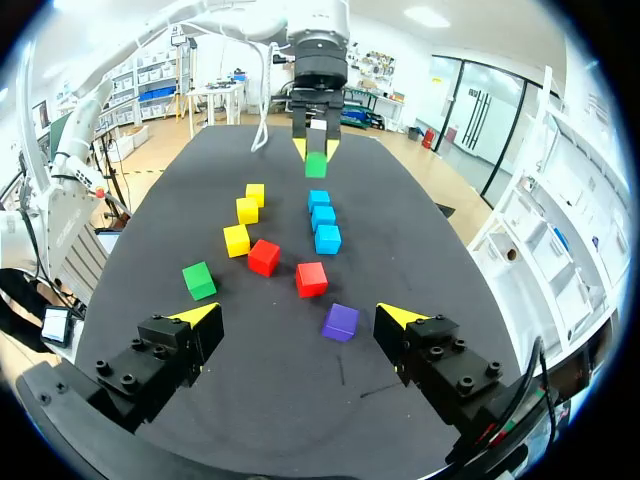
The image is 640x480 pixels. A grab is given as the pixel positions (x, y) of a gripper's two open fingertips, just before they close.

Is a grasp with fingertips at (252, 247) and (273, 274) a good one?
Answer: No

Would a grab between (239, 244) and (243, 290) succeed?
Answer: No

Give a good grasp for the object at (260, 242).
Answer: [[254, 285], [278, 244]]

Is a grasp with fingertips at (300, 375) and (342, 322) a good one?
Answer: No

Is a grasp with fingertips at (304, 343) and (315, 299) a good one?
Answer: No

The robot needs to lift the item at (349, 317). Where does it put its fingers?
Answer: [[315, 319], [358, 332]]

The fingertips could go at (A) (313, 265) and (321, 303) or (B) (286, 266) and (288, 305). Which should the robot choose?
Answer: A

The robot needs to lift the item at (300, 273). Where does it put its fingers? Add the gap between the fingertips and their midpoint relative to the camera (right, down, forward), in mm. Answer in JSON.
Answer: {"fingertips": [[288, 285], [328, 281]], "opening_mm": 51, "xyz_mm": [3, 62, 255]}

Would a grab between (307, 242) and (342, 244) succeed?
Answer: Yes

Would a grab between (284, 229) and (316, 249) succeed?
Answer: No

